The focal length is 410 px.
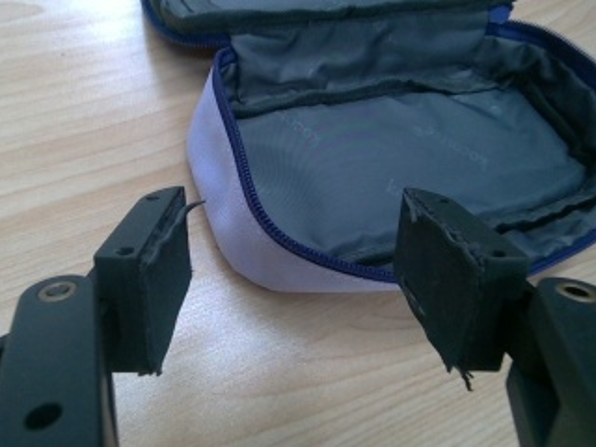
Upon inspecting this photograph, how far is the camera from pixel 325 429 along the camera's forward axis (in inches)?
5.91

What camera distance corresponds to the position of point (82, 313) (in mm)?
64

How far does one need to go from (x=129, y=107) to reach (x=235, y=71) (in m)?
0.06

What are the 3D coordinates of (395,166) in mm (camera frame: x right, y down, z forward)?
(49, -29, 210)

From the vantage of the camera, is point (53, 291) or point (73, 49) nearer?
point (53, 291)

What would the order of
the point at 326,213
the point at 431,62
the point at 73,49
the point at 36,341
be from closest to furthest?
the point at 36,341
the point at 326,213
the point at 73,49
the point at 431,62

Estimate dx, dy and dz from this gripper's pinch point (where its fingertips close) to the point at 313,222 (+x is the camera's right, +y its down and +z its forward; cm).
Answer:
(1.0, 0.4, 7.1)

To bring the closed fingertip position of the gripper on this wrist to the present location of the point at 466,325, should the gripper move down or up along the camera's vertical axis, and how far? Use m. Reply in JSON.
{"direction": "down", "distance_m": 0.024}

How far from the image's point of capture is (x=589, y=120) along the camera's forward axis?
231mm

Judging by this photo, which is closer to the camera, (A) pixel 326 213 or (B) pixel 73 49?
(A) pixel 326 213

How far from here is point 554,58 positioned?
0.786 feet

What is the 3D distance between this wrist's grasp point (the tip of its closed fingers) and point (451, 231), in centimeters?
4.1

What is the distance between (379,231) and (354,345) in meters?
0.05

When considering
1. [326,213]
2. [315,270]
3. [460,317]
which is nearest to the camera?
[460,317]

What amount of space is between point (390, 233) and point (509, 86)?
146 millimetres

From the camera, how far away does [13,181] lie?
0.16 metres

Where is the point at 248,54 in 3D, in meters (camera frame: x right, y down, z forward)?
(-0.025, -0.083, 0.197)

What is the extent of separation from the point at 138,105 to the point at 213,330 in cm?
11.9

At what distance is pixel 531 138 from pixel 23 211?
264mm

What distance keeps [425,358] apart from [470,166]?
10.7 centimetres

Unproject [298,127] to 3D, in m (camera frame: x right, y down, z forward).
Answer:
(0.000, -0.048, 0.204)

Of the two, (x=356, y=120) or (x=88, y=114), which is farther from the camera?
(x=356, y=120)

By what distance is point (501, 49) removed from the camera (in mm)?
247

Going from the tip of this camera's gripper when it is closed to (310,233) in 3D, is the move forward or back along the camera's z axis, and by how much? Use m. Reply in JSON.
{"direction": "forward", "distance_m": 0.066}

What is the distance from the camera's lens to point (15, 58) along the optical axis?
193 mm

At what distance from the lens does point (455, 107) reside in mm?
241

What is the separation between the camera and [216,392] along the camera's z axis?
146 millimetres
